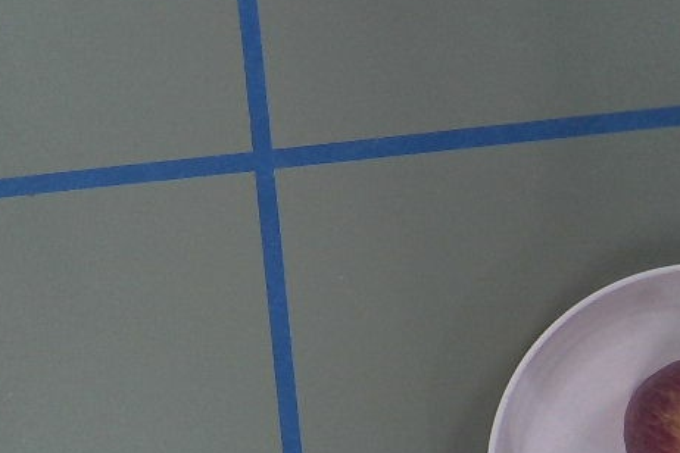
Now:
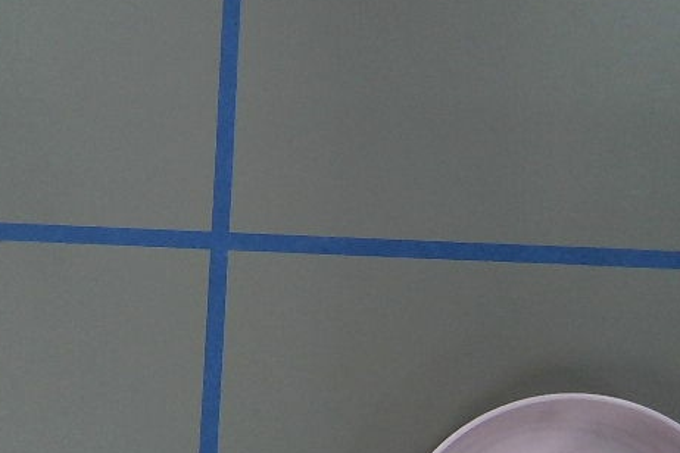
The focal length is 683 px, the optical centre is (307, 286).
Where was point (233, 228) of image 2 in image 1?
[276, 145]
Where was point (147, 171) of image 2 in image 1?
[175, 96]
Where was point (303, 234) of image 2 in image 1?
[353, 139]
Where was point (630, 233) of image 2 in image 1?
out of view
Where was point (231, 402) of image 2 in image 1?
[302, 330]
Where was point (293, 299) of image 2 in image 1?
[352, 211]
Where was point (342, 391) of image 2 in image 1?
[418, 303]
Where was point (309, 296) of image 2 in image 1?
[369, 205]
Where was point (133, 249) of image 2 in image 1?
[172, 183]
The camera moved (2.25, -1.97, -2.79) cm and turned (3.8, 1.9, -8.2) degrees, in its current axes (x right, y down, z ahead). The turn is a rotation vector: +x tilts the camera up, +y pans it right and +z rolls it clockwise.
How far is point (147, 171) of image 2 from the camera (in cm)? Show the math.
Same point in image 1: (175, 96)
Lens distortion: small
Corrected for the turn = (175, 96) rotated by (-3.8, -1.9, 8.2) degrees = (179, 125)
Disparity in y = 125 − 171 = -46 px
Pixels from centre = 125 − 286 = -161 px
Depth = (focal length × move down − pixels from centre × move ahead) ÷ disparity = (683 × (-1.97) − (-161) × (-2.79)) ÷ (-46) = (-1345.51 − 449.19) ÷ (-46) = -1794.7 ÷ (-46) = 39.0 cm
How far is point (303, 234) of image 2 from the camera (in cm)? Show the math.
Same point in image 1: (353, 139)
Lens distortion: small
Corrected for the turn = (353, 139) rotated by (-3.8, -1.9, 8.2) degrees = (347, 192)
Disparity in x = 347 − 303 = 44 px
Pixels from centre = 347 − 307 = 40 px
Depth = (focal length × move right − pixels from centre × move ahead) ÷ disparity = (683 × 2.25 − 40 × (-2.79)) ÷ 44 = (1536.75 − (-111.6)) ÷ 44 = 1648.35 ÷ 44 = 37.5 cm
